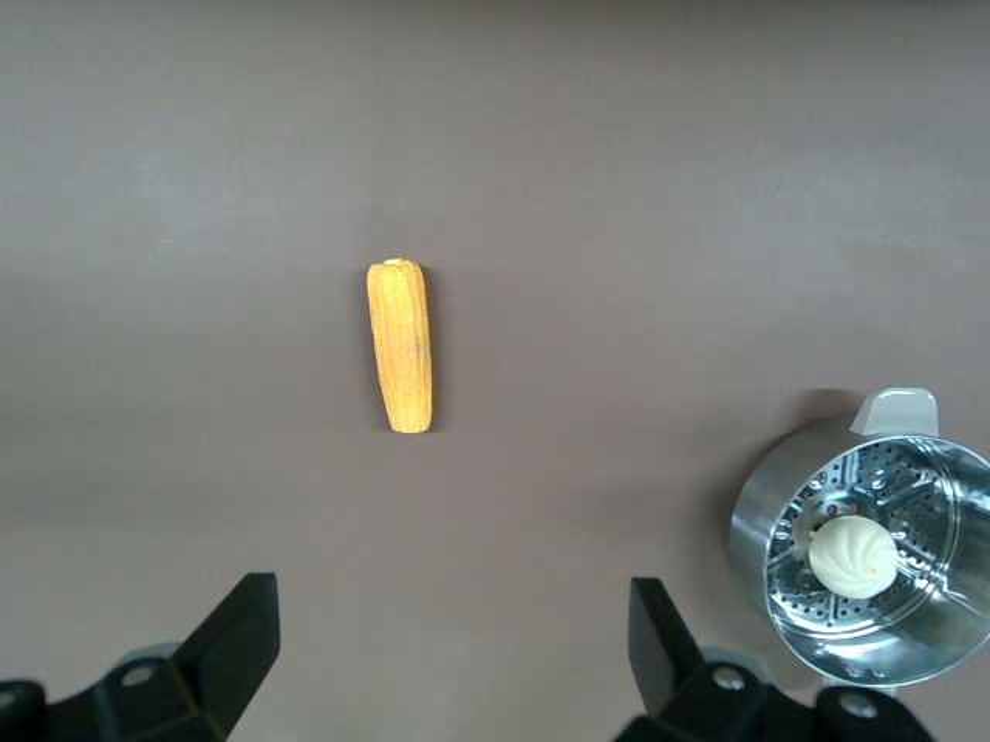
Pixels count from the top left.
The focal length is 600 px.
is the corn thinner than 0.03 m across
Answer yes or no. no
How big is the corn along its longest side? approx. 0.153 m
